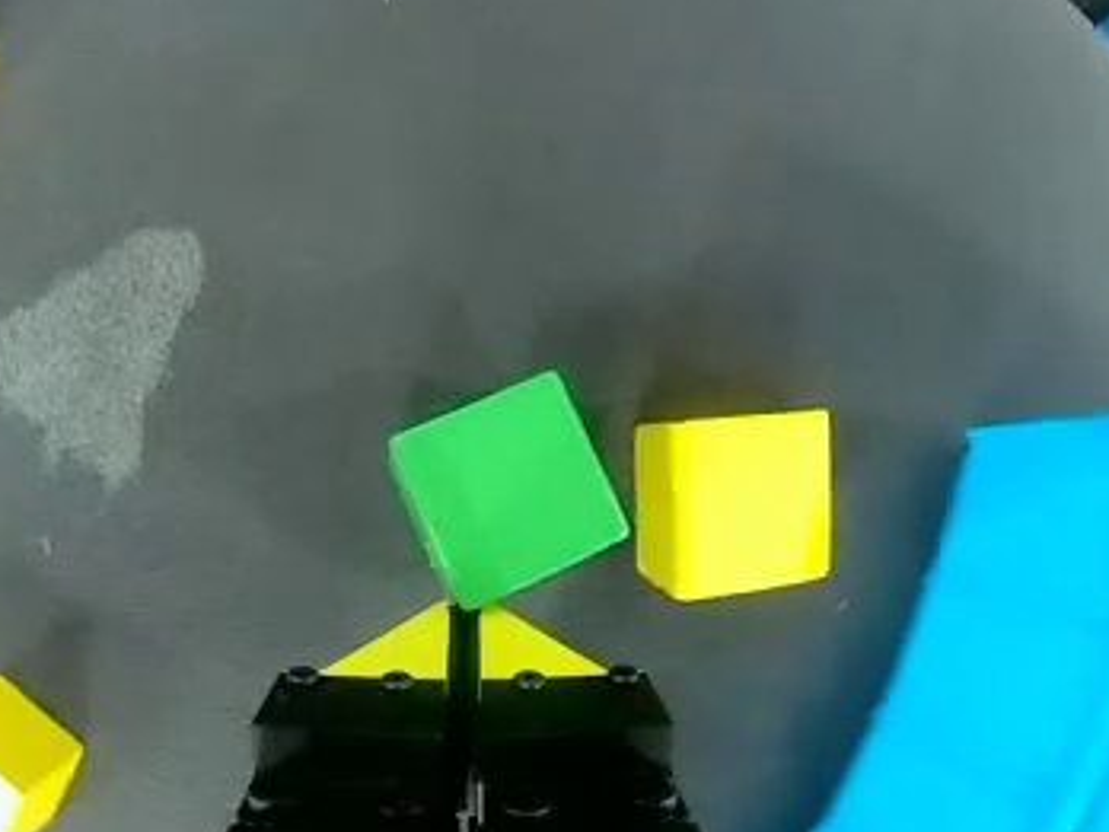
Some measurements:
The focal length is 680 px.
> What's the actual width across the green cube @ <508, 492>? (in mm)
About 29 millimeters.
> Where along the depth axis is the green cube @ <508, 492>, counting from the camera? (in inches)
About 4.0 inches.
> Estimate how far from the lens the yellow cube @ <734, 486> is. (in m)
About 0.103 meters.
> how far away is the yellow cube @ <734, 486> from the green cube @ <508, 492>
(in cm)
About 3.7 centimeters.
